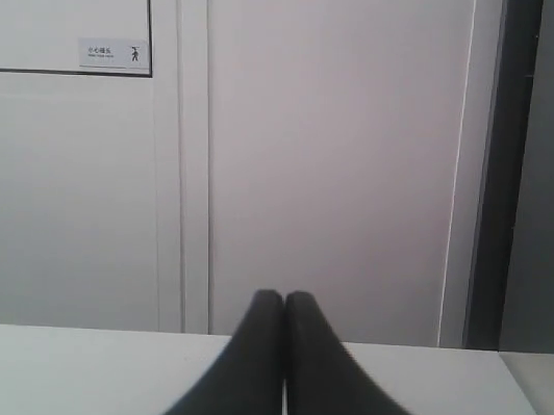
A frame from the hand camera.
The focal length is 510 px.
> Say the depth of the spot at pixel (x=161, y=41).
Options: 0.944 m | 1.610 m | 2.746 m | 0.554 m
0.944 m
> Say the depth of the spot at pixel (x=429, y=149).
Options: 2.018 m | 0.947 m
0.947 m
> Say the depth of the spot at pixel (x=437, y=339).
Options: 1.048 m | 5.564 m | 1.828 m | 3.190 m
1.048 m
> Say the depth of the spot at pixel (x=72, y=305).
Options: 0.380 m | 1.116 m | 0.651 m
1.116 m
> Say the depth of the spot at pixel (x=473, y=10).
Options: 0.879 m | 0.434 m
0.879 m
